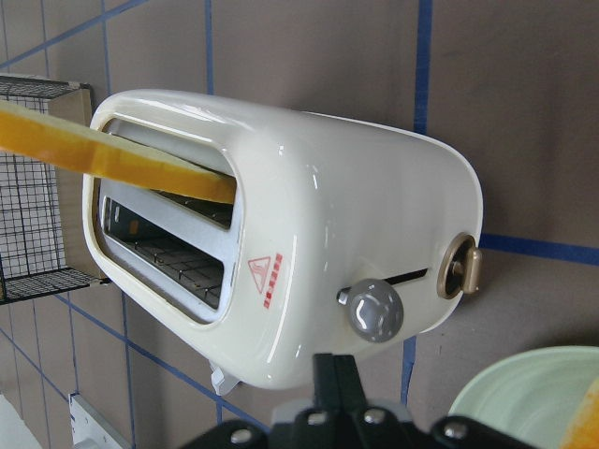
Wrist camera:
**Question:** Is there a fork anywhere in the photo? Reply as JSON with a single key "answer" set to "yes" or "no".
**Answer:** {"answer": "no"}

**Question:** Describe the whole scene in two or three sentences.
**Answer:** A cream-coloured toaster sits on a brown surface marked with lines of blue tape, with a yellow-orange slice that looks like bread sticking out of one slot. A pale green plate holding something yellow-orange is partly visible at the lower right, and a black wire basket is at the left. Part of a black gripper shows at the bottom edge.

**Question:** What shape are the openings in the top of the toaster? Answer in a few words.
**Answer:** Long, narrow rectangular slots

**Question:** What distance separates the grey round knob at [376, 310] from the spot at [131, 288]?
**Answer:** 16.4 centimetres

